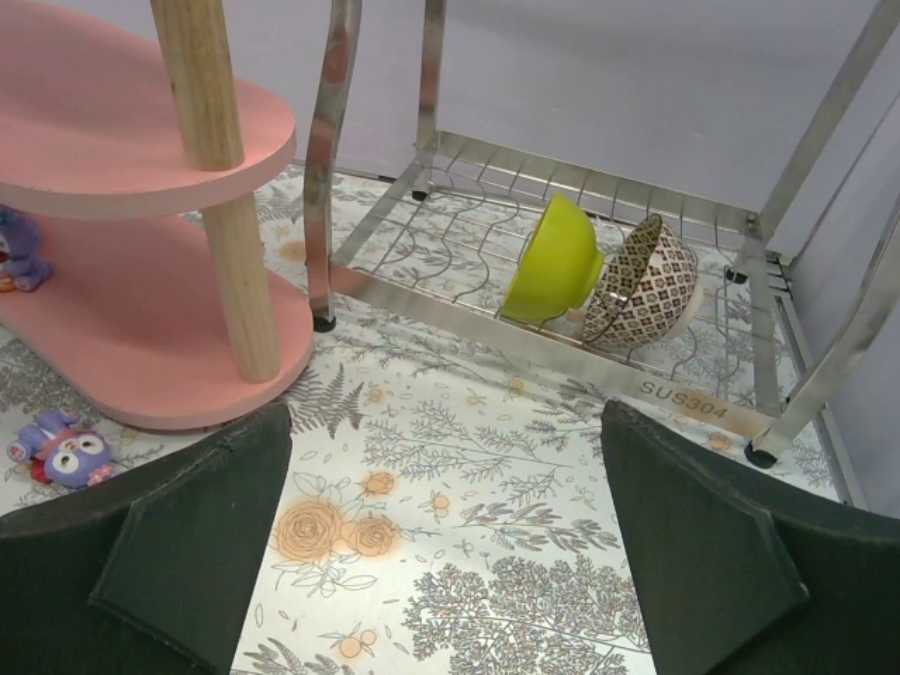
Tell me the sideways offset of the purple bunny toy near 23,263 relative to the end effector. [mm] left by 339mm
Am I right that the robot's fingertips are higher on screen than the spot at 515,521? yes
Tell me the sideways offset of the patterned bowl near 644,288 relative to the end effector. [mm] right by 141mm
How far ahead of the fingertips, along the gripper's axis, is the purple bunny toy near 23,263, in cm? 24.5cm
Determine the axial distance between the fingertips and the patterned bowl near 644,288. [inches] 8.1in
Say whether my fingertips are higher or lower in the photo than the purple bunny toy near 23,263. lower
